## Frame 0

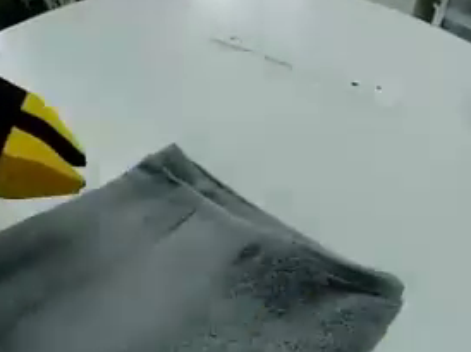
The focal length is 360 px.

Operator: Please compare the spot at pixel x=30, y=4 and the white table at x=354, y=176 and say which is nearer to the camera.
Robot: The white table at x=354, y=176 is the nearer one.
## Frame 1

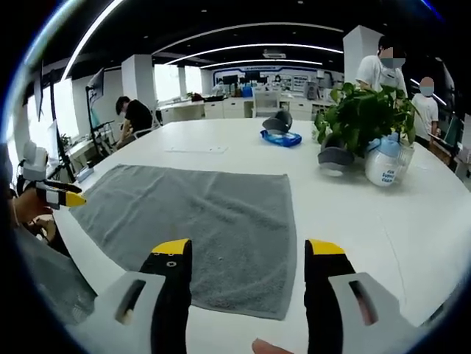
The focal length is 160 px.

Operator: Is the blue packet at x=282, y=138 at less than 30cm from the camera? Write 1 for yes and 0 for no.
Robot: 0
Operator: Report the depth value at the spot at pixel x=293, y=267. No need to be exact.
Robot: The camera is 19cm from the spot at pixel x=293, y=267.
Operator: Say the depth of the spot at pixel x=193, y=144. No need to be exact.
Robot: It's 67cm away.
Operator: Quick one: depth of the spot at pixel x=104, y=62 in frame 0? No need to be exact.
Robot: It's roughly 45cm from the lens.
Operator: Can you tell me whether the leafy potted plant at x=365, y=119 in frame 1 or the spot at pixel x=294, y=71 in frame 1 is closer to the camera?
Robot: Going with the leafy potted plant at x=365, y=119 in frame 1.
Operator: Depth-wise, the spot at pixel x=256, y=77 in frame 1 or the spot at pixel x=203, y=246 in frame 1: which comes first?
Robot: Pretty sure it's the spot at pixel x=203, y=246 in frame 1.
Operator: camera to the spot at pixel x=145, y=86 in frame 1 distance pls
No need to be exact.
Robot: 362cm.
